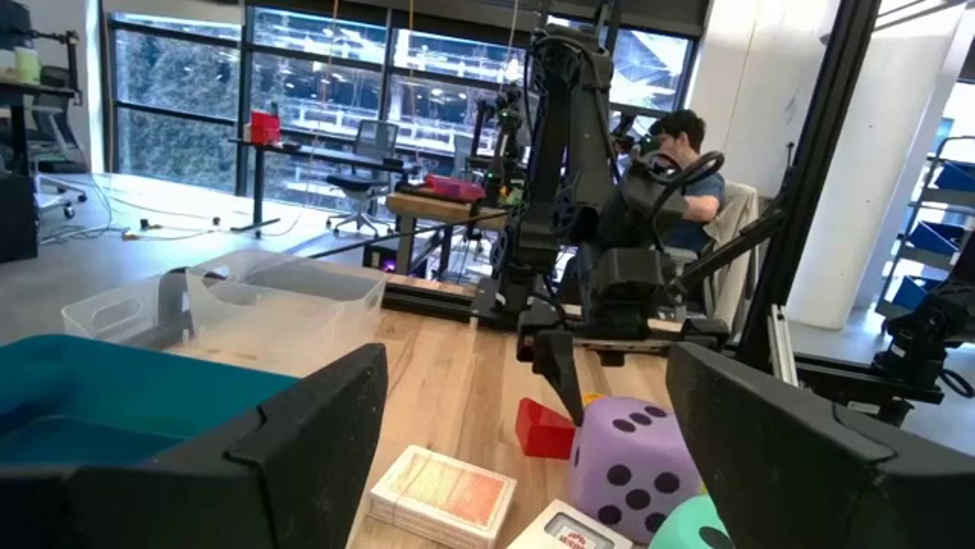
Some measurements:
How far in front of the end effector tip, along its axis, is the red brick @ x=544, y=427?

26.8 cm

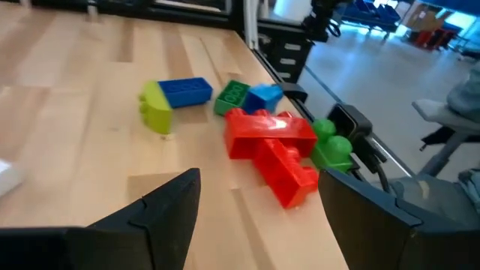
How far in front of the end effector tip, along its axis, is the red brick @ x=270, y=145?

12.6 cm

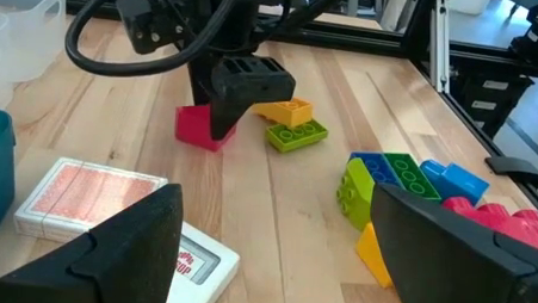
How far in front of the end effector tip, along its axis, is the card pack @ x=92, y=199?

15.4 cm

